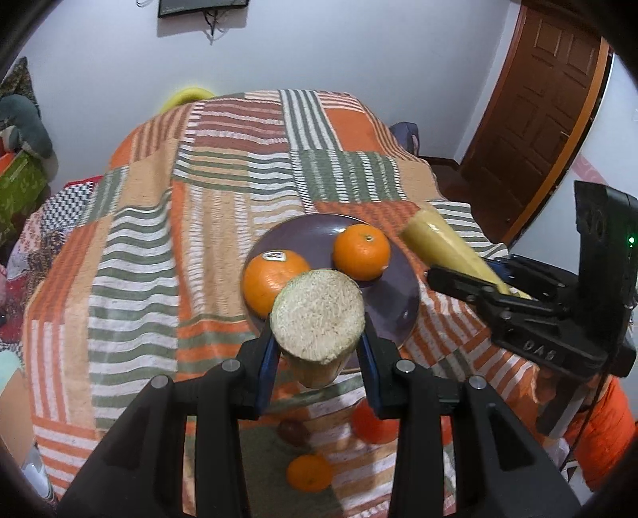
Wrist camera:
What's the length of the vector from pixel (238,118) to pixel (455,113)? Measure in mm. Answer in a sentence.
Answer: Measured in 3D, the distance from pixel (238,118) to pixel (455,113) is 1857 millimeters.
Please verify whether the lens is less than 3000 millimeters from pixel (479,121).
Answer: Yep
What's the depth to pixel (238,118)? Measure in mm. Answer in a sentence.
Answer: The distance from the camera to pixel (238,118) comes out to 405 millimeters.
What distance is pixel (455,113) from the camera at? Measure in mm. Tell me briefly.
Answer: Looking through the camera, pixel (455,113) is about 1482 millimeters away.
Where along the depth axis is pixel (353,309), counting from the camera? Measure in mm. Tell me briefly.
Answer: Pixel (353,309) appears at a camera distance of 94 millimeters.
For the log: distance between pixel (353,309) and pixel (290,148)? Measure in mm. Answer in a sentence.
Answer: The direct distance between pixel (353,309) and pixel (290,148) works out to 393 millimeters.
